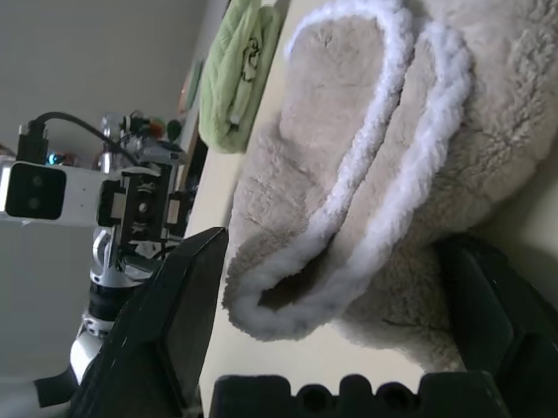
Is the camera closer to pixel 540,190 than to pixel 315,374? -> yes
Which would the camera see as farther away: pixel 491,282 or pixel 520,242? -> pixel 520,242
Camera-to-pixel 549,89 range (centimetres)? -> 9.2 cm
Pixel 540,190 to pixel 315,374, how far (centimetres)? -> 14.1 cm
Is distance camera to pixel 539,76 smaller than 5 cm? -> no
